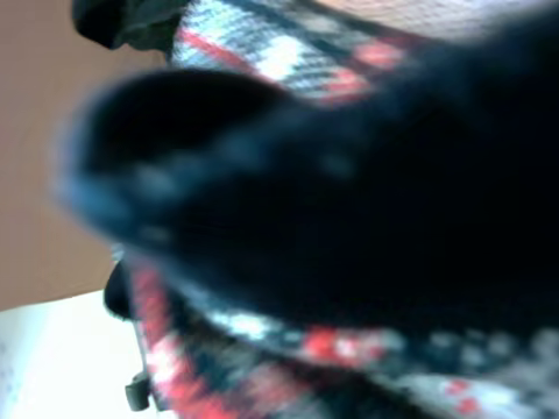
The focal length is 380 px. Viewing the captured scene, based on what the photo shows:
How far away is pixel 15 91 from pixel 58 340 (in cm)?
219.0

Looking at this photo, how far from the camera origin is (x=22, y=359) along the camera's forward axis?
7.518 feet

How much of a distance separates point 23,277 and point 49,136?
29.8 centimetres

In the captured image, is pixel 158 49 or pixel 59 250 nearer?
pixel 158 49

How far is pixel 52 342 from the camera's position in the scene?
7.752ft

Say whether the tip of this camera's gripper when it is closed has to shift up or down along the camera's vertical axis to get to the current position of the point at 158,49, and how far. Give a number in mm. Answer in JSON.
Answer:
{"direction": "up", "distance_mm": 216}

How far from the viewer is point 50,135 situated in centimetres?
70.4

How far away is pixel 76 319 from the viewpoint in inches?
95.29

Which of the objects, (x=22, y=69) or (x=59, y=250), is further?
(x=59, y=250)

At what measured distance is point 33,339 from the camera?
7.646 ft

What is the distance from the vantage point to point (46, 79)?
2.202ft

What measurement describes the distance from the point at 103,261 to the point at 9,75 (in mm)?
391

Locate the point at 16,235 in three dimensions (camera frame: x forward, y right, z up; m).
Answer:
(0.745, -0.509, -0.051)

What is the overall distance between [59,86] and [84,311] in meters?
2.14

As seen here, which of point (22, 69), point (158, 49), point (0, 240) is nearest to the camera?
point (158, 49)

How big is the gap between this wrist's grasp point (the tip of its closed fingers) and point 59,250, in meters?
0.83

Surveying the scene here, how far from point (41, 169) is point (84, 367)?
2123 millimetres

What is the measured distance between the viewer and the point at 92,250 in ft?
2.65

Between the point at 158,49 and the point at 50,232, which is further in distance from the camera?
the point at 50,232

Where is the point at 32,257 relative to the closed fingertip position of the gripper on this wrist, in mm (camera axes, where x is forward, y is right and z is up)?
(674, -499, -62)

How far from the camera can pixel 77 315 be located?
242.4 centimetres

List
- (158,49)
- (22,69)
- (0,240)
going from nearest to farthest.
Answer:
(158,49) < (22,69) < (0,240)

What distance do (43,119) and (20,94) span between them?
5.1 centimetres

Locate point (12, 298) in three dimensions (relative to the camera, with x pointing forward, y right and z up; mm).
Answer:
(785, -546, -182)

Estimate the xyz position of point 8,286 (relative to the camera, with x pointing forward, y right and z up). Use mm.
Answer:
(774, -546, -156)

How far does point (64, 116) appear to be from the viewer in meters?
0.70
